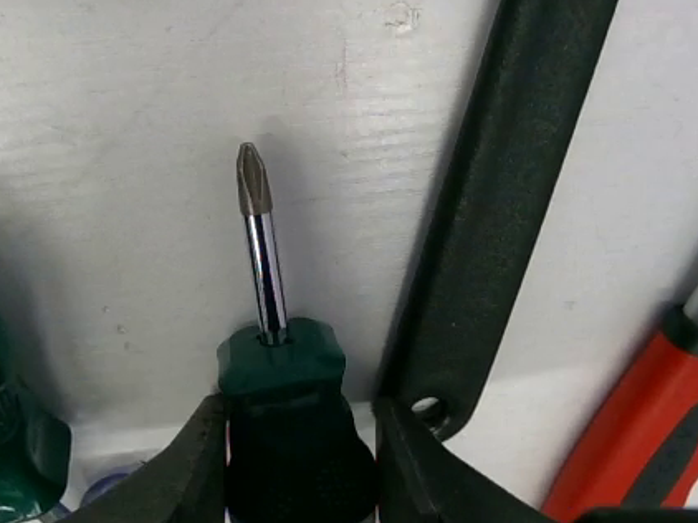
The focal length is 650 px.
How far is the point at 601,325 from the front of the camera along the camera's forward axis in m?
0.157

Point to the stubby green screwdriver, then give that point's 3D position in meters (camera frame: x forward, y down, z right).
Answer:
[296,499], at (0.117, 0.044, -0.010)

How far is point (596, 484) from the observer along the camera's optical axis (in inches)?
6.57

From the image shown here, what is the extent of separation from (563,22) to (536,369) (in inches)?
3.20

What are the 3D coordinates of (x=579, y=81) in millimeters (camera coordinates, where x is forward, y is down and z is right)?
(120, -31, 41)

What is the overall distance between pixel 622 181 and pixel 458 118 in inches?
1.57

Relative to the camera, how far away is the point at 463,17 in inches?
4.57

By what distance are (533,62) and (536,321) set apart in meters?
0.061

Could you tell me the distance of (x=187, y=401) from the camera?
5.64 inches

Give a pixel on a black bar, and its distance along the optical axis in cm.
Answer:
(518,159), 12.5 cm

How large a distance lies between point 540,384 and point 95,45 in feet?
0.408

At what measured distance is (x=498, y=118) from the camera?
12.1 centimetres

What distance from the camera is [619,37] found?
123 millimetres

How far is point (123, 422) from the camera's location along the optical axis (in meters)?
0.142

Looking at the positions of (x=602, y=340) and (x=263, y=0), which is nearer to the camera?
(x=263, y=0)

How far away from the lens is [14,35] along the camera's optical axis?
0.102 m

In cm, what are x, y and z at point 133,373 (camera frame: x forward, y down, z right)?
(13.7, 2.4, -4.7)

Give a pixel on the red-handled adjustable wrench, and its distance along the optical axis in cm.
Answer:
(675, 407), 15.6 cm

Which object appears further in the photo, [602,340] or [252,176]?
[602,340]
